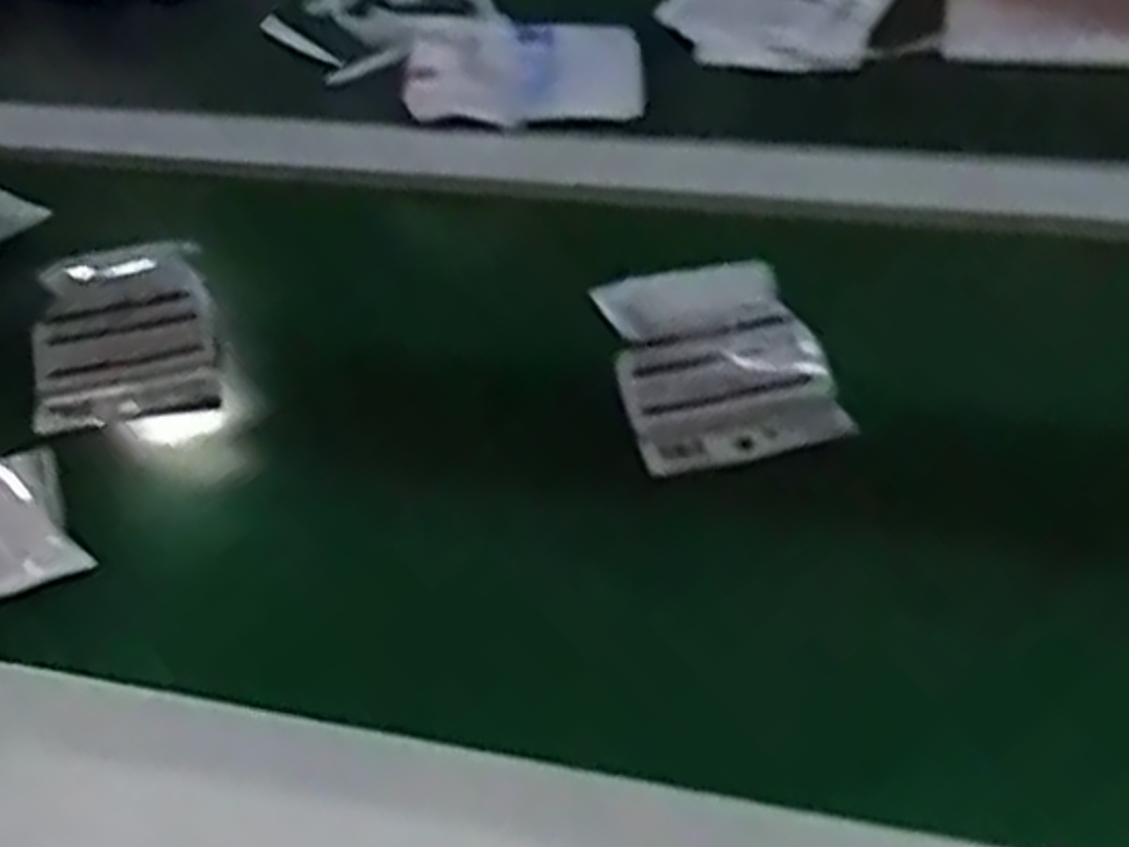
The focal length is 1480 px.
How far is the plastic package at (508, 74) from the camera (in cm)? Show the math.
Endpoints: (402, 74), (644, 74)
Real size: about 15.4 cm
Size in the image = 644 - 402 = 242 px
Distance = focal length * real size / size in the image = 1480 * 15.4 / 242 = 94.2 cm
